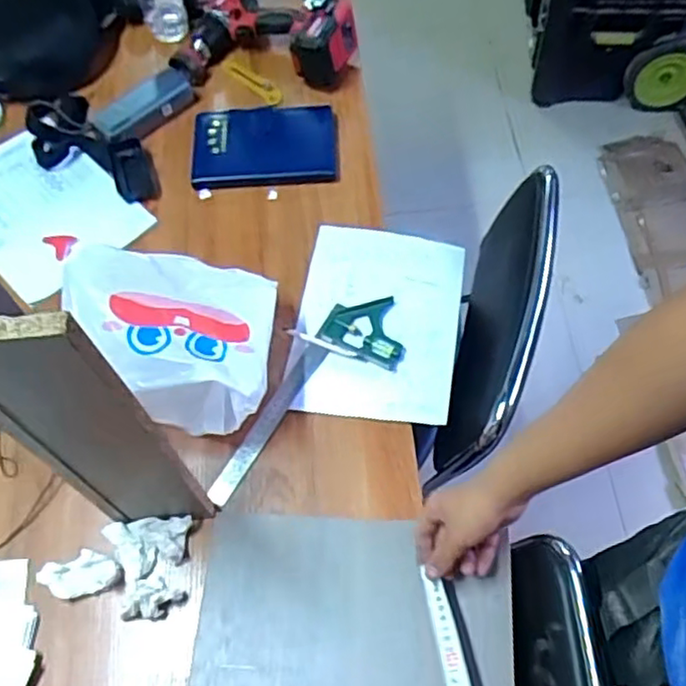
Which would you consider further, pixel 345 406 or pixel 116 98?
pixel 116 98

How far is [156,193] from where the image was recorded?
3.316ft

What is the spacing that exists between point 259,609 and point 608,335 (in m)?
1.347

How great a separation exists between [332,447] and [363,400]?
72mm

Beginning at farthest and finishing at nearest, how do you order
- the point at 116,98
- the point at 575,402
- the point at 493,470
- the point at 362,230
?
the point at 116,98 → the point at 362,230 → the point at 493,470 → the point at 575,402

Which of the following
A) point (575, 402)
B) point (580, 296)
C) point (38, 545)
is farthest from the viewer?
point (580, 296)

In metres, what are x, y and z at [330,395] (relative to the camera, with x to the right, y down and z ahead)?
(-0.013, 0.067, 0.817)

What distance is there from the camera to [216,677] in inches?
25.38

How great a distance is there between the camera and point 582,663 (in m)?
0.617

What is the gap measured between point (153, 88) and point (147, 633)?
2.546 ft

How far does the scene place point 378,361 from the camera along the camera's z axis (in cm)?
83.3

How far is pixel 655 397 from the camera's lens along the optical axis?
47.1 cm

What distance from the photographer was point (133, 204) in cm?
98.5

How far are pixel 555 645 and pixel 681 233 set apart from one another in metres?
1.410

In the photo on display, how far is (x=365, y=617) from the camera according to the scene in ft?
2.199

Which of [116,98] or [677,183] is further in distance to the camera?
[677,183]

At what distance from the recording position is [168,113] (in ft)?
3.459

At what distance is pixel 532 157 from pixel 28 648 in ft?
5.711

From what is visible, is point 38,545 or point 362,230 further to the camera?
point 362,230

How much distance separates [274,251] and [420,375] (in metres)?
0.288

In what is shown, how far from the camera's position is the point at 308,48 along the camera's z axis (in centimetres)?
104.2

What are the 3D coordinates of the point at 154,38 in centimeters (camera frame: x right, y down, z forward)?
(-30.2, -49.0, 116.0)

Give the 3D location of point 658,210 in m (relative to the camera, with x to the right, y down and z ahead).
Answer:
(0.846, -0.348, 1.755)
